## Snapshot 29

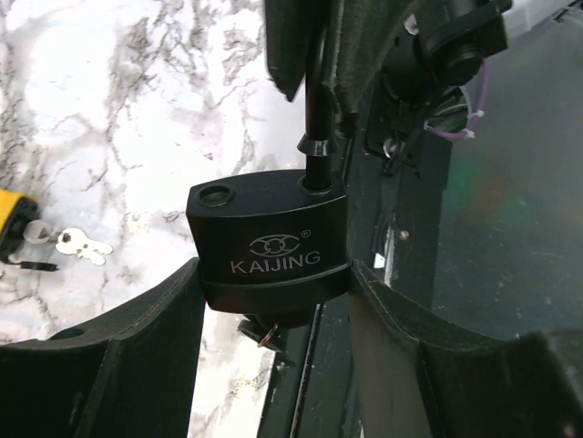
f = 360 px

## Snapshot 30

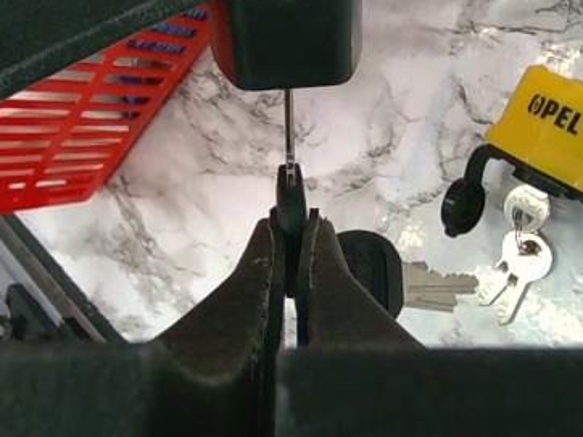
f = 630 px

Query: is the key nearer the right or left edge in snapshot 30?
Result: right
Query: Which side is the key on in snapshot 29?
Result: left
